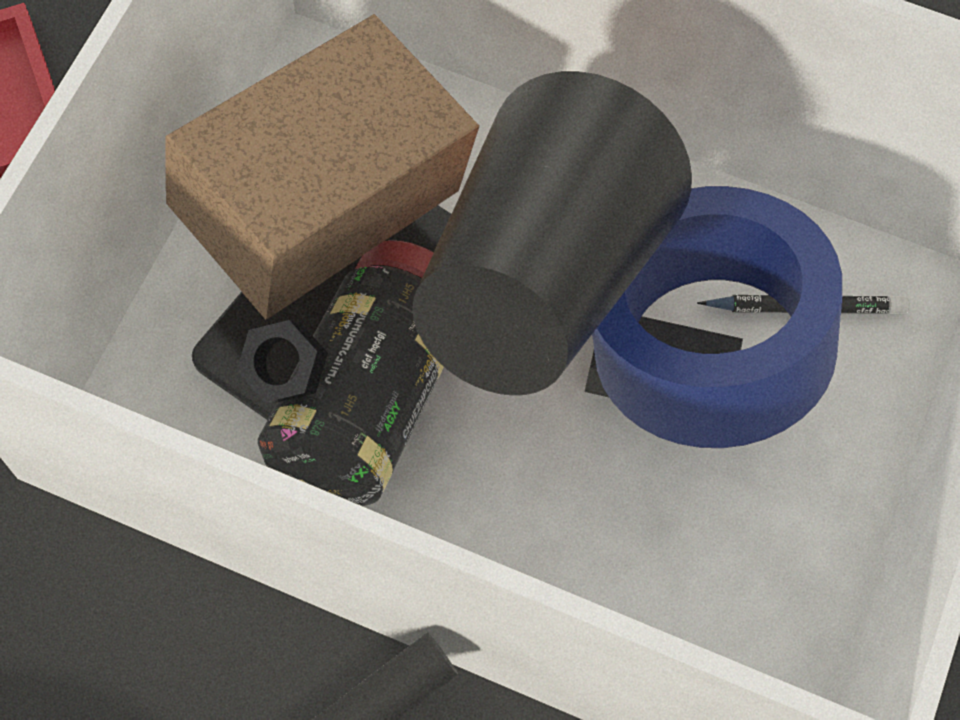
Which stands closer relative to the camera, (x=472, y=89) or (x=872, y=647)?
(x=872, y=647)

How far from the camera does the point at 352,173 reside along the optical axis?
66.7 centimetres

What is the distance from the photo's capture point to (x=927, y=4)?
0.852 meters

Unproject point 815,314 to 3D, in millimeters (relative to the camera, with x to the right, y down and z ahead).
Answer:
(141, -19, 642)

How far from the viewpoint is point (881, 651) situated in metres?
0.629

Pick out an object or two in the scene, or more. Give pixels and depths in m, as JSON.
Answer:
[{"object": "pen", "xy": [847, 307], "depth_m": 0.767}]

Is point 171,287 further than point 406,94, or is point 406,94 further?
point 171,287

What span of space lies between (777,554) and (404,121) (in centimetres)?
26.7

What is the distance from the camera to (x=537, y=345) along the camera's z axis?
569 millimetres

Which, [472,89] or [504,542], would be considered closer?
[504,542]

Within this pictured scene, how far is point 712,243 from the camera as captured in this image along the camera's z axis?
0.697 meters

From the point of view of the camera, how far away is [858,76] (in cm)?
69.1

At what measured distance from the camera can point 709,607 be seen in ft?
2.344

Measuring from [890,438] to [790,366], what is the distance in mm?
145

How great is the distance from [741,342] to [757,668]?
15.3 centimetres

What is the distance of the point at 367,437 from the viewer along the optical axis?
0.668 metres

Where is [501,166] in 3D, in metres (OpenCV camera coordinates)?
(0.008, -0.075, 0.593)

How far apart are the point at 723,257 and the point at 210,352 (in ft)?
0.826
